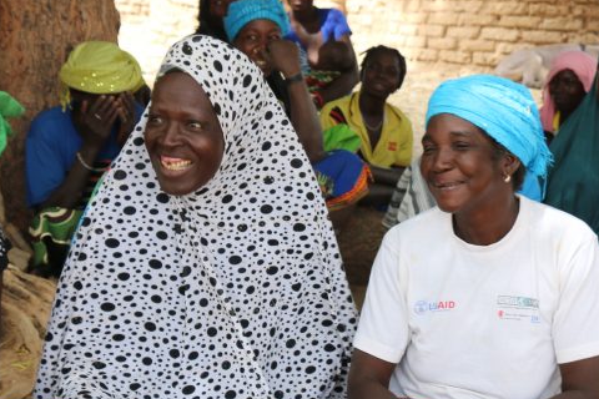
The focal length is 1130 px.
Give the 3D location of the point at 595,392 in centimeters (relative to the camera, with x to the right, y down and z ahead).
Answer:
(81, 53, 313)

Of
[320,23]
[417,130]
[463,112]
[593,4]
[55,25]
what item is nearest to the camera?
[463,112]

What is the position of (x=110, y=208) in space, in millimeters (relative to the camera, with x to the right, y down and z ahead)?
(-577, 28, 3418)

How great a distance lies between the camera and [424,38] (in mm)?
17215

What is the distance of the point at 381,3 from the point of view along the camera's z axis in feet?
59.7

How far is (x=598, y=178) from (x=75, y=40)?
265 centimetres

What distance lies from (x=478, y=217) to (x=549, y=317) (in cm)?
34

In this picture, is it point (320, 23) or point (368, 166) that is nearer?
point (368, 166)

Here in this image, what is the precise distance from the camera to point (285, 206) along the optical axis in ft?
11.5

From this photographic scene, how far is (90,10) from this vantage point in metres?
5.62

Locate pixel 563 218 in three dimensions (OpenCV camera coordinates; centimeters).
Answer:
(74, 6, 321)

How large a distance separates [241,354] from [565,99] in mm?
3536

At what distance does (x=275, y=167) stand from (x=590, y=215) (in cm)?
261

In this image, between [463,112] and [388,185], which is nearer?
[463,112]

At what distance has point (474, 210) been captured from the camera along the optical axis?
125 inches

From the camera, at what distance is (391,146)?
6.56 metres

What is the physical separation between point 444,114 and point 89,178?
2381mm

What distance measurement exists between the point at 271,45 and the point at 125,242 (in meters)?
2.20

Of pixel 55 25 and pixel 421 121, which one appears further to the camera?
pixel 421 121

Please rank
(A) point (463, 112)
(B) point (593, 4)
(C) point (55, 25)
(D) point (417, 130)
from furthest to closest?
(B) point (593, 4) > (D) point (417, 130) > (C) point (55, 25) > (A) point (463, 112)

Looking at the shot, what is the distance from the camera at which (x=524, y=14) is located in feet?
53.8

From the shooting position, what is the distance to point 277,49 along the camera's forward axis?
537 centimetres

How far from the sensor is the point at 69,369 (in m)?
3.30
